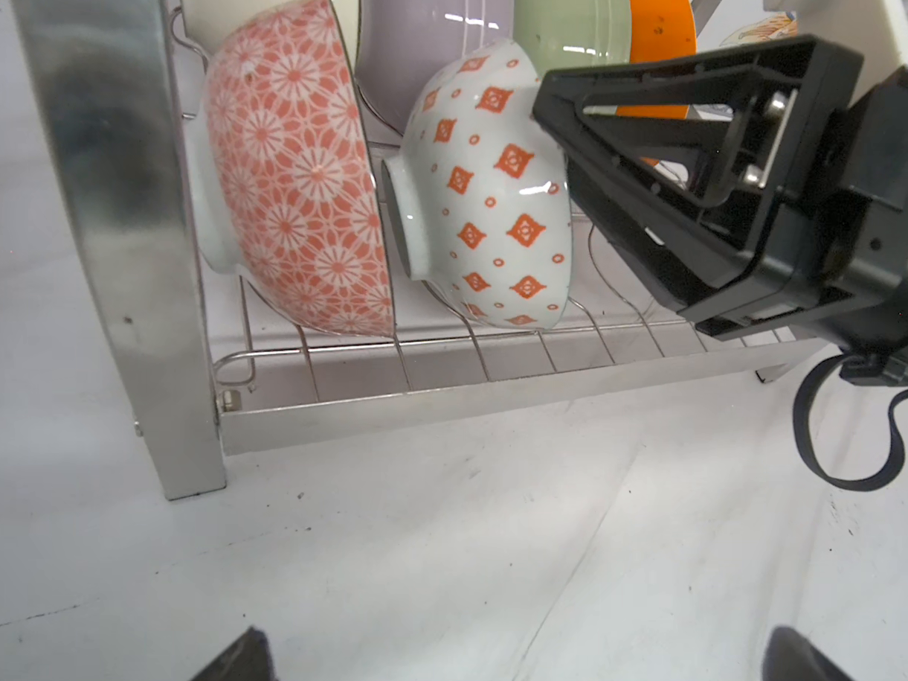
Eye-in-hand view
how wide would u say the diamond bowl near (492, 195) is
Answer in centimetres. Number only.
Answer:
6.8
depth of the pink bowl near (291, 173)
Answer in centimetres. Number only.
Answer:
14.5
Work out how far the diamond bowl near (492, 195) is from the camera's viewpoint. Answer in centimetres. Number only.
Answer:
18.3
